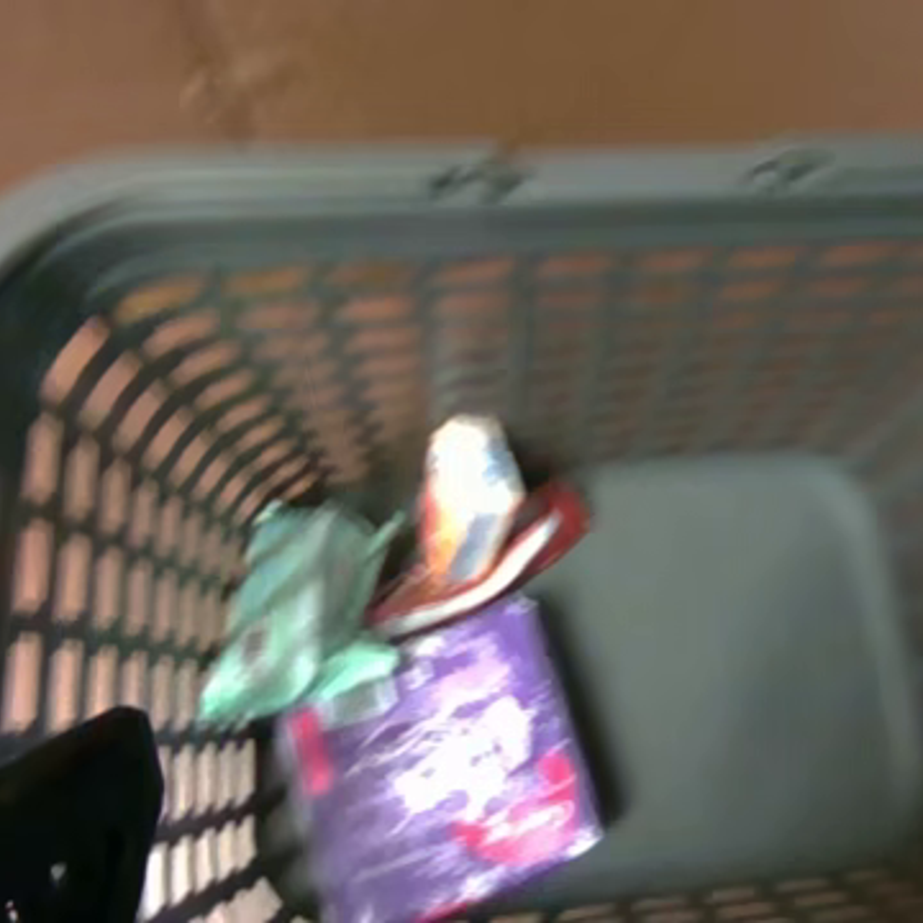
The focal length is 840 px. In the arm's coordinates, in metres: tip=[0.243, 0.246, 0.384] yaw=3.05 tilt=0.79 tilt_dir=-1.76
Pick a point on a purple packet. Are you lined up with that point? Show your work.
Purple packet: at (442, 798)
Spot straight below the gripper: (483, 749)
Gap right in the image ≈ -0.018 m
Gap up in the image ≈ -0.021 m
Image right, in the arm's axes = (cos(yaw), sin(yaw)) = (cos(3.05), sin(3.05)) = (-0.996, 0.091)
Image up, in the arm's axes = (-sin(yaw), cos(yaw)) = (-0.091, -0.996)
Move = gap right × image right + gap up × image up = -0.018 × (-0.996, 0.091) + (-0.021) × (-0.091, -0.996) = (0.020, 0.019) m
Goal = tip + move = (0.243, 0.246) + (0.020, 0.019) = (0.263, 0.265) m
Length of the move = √(0.020² + 0.019²) = 0.028 m
Lined up (within 0.02 m)? 0.028 ≥ 0.02, so no
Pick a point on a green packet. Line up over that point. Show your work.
Green packet: at (301, 649)
Spot straight below the gripper: (483, 749)
Gap right in the image ≈ -0.082 m
Gap up in the image ≈ 0.041 m
Image right, in the arm's axes = (cos(yaw), sin(yaw)) = (cos(3.05), sin(3.05)) = (-0.996, 0.091)
Image up, in the arm's axes = (-sin(yaw), cos(yaw)) = (-0.091, -0.996)
Move = gap right × image right + gap up × image up = -0.082 × (-0.996, 0.091) + 0.041 × (-0.091, -0.996) = (0.078, -0.048) m
Goal = tip + move = (0.243, 0.246) + (0.078, -0.048) = (0.321, 0.198) m
Length of the move = √(0.078² + (-0.048)²) = 0.092 m
Lined up already (within 0.02 m)? 0.092 ≥ 0.02, so no
